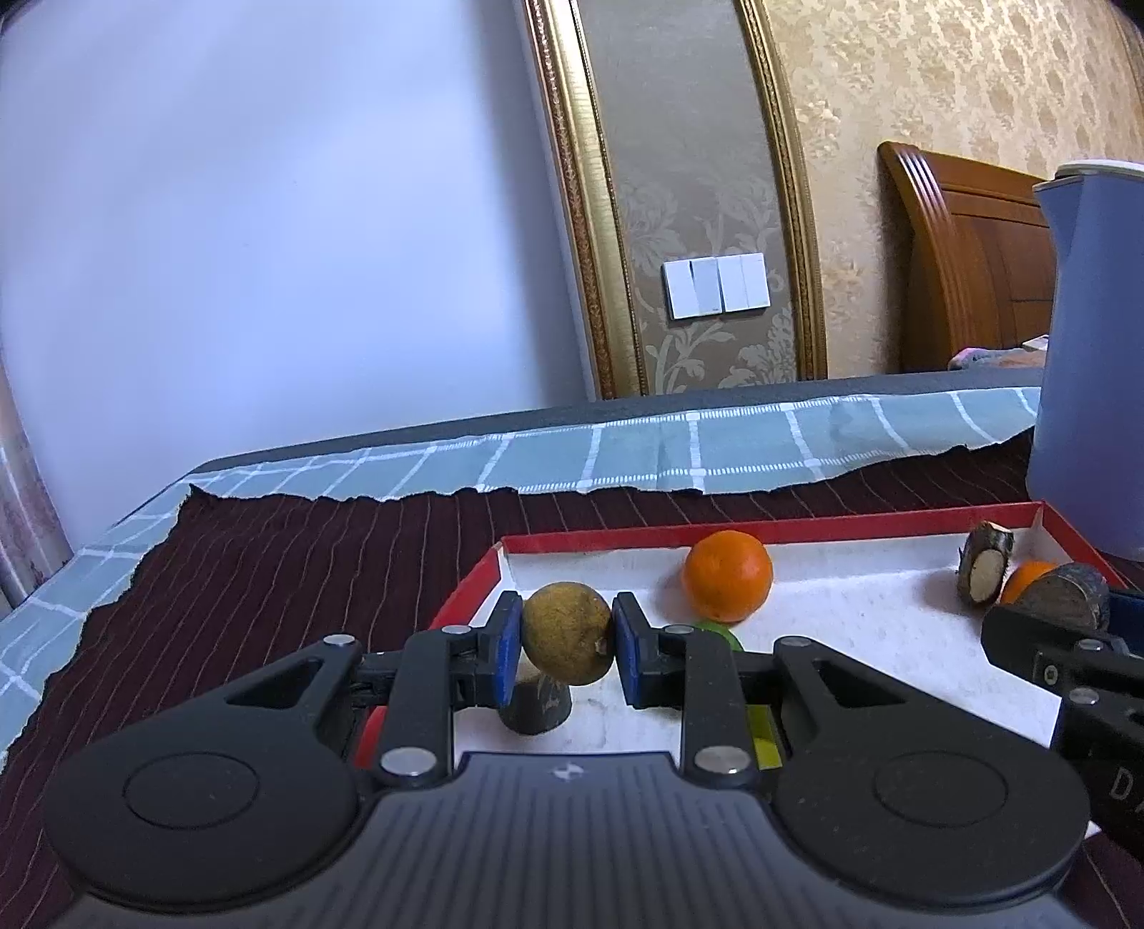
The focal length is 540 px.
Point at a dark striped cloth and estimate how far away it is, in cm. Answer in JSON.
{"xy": [248, 582], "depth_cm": 35.3}
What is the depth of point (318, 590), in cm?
32.9
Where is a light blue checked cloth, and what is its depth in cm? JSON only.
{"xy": [736, 449], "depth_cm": 42.9}
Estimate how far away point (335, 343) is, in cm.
83.6
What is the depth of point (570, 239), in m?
0.732
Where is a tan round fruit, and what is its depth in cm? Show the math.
Location: (565, 630)
Opposite edges: (568, 582), (568, 684)
Span in pixels = 684 - 582 = 102 px
True span ≈ 2.8 cm
Depth = focal length * true span / span in pixels = 540 * 2.8 / 102 = 14.8 cm
